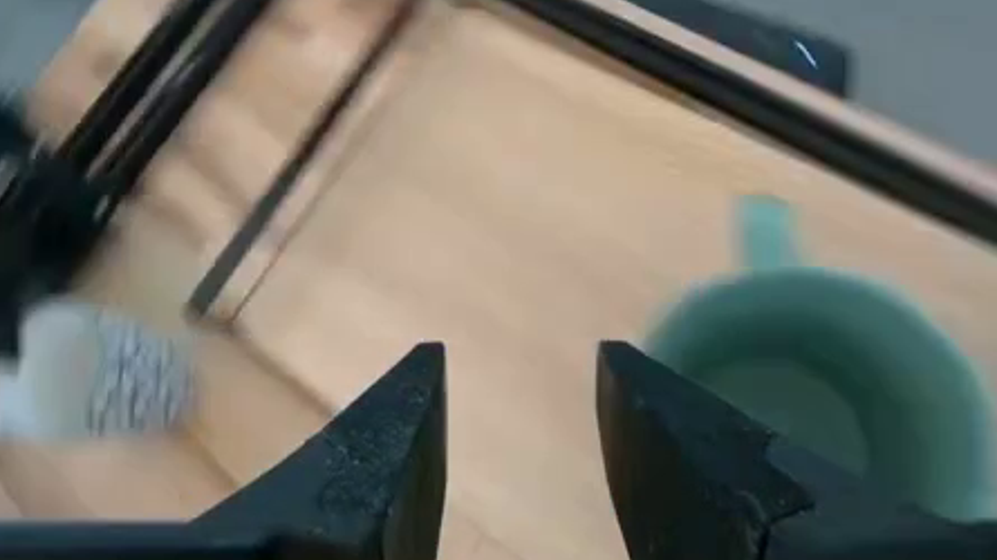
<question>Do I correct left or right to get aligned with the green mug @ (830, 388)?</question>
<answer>right</answer>
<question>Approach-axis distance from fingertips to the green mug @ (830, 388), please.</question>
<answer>approximately 133 millimeters</answer>
